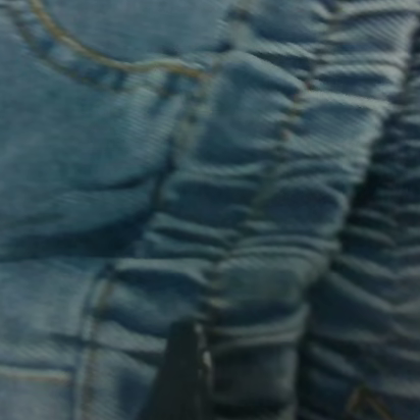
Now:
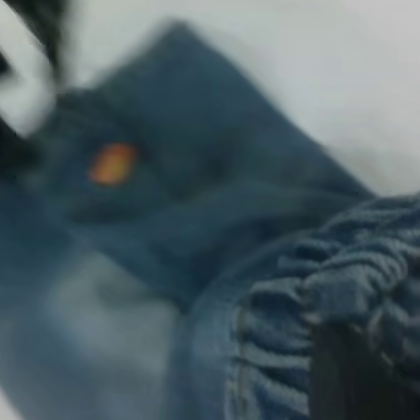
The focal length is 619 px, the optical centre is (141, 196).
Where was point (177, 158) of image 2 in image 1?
out of view
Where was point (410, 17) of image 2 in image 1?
out of view
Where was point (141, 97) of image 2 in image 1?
out of view
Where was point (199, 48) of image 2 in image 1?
out of view
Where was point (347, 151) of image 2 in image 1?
out of view
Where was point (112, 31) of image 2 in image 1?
out of view
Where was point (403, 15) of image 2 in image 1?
out of view
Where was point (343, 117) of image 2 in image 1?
out of view
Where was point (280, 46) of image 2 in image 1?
out of view
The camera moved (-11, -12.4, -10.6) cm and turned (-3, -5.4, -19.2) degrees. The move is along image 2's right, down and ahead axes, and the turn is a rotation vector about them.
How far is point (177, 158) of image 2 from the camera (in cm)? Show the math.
In image 1: out of view, so can't triangulate
Estimated depth ~ 37.1 cm
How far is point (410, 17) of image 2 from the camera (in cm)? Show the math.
In image 1: out of view, so can't triangulate
Estimated depth ~ 34.3 cm
